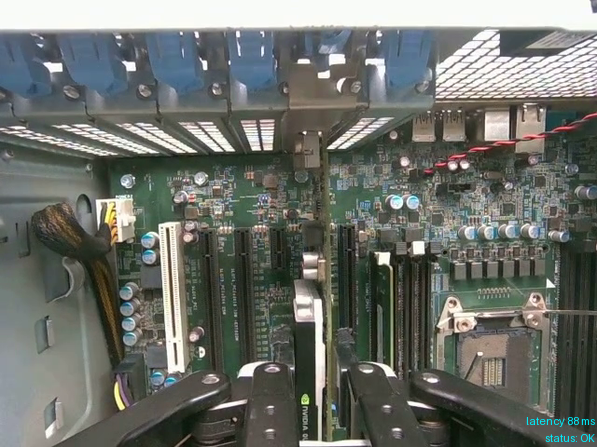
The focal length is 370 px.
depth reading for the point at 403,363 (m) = 0.230
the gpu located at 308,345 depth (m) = 0.145
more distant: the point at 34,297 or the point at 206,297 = point at 206,297
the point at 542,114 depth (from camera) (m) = 0.196
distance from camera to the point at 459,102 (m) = 0.189
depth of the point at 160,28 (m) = 0.067
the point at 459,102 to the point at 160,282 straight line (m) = 0.192
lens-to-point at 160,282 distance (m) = 0.213
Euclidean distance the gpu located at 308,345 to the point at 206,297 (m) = 0.094
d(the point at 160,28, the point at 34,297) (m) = 0.139
